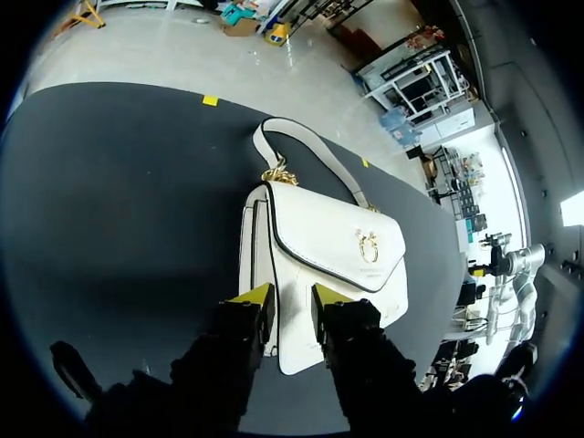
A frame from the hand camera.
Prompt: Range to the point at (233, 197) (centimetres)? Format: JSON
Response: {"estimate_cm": 16.9}

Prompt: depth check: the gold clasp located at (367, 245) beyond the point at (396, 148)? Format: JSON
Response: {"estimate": false}

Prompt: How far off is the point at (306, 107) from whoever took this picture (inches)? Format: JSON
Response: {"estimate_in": 64.0}

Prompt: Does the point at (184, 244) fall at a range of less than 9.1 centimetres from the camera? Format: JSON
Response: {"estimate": false}

